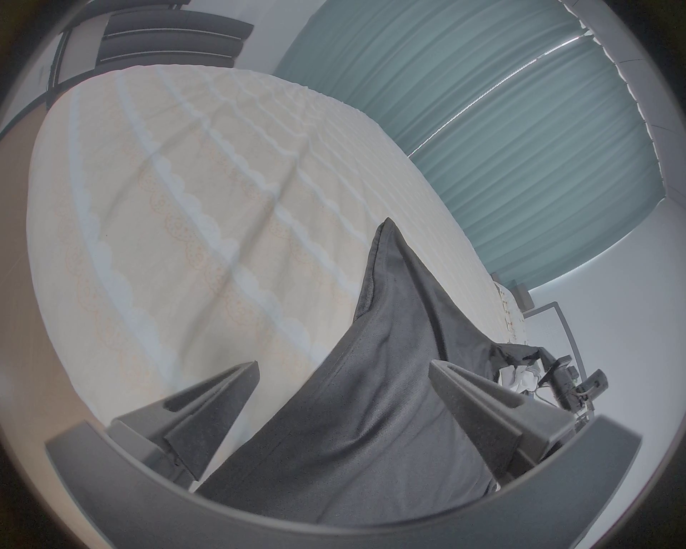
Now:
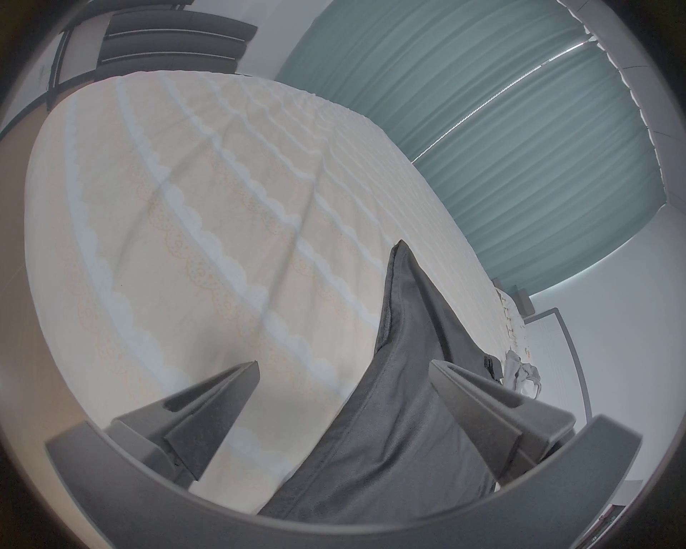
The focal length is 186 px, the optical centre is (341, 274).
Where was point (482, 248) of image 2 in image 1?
[479, 243]
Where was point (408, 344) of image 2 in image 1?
[392, 317]
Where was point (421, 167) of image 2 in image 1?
[417, 161]
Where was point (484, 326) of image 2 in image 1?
[480, 315]
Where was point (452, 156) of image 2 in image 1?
[448, 150]
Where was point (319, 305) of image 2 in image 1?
[294, 265]
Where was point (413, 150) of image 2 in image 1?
[410, 145]
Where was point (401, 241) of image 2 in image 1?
[388, 219]
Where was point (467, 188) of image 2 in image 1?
[464, 181]
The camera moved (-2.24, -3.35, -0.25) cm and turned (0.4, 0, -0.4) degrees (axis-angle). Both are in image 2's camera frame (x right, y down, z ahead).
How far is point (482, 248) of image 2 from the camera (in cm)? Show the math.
In image 1: (479, 243)
Lens distortion: too large to triangulate
Depth by eye ≈ 142.2 cm
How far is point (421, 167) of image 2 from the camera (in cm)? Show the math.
In image 1: (417, 161)
Lens distortion: too large to triangulate
Depth by eye ≈ 129.1 cm
